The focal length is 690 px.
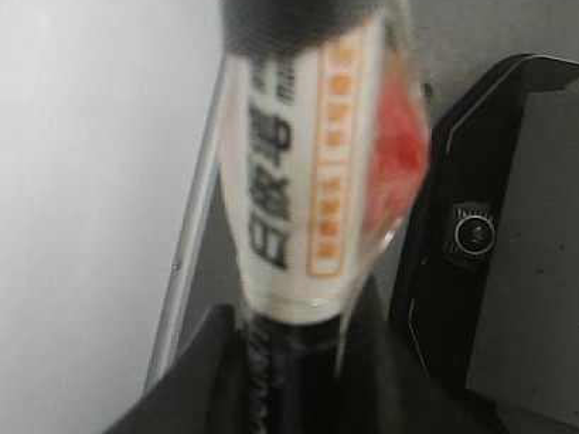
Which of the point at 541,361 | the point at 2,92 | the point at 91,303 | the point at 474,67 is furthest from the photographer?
the point at 474,67

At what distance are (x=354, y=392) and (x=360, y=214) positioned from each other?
0.096 ft

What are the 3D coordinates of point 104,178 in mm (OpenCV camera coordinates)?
(-90, -19, 336)

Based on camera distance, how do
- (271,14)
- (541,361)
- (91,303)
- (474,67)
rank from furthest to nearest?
(474,67) > (541,361) > (91,303) > (271,14)

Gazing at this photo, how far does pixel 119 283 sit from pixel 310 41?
11.96 inches

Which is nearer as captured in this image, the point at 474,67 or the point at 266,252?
the point at 266,252

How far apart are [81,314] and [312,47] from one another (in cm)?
29.5

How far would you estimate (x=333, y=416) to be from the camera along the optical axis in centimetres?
11.1

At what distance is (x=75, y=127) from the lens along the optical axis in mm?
317

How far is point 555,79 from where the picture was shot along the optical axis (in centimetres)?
92.1

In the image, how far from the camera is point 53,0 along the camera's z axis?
0.296 meters

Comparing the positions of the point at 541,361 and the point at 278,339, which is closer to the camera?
the point at 278,339

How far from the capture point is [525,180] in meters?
0.820

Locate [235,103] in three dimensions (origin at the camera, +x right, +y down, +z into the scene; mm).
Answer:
(-6, -14, 83)

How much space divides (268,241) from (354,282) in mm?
15

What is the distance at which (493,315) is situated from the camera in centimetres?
82.5

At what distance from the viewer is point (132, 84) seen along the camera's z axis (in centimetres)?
33.9

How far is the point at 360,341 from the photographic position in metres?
0.104

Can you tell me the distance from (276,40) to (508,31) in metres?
1.074

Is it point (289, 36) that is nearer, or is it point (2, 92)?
point (289, 36)

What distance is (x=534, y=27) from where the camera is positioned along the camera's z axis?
1.056 metres

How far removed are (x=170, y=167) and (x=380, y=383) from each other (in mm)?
295

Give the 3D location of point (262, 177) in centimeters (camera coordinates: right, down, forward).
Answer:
(-0.3, -0.5, 8.4)
